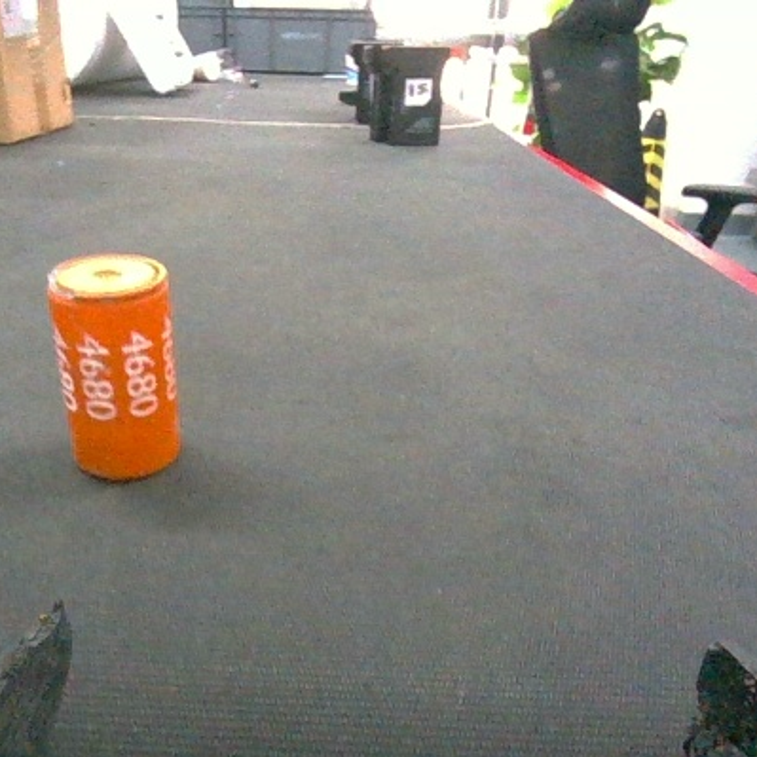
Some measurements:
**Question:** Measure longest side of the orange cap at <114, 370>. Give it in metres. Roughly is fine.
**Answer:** Approximately 0.09 metres.

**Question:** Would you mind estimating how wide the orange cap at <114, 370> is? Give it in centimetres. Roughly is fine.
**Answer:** I'd put it at 5 centimetres.

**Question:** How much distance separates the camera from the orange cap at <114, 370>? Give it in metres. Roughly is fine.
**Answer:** Close to 0.29 metres.

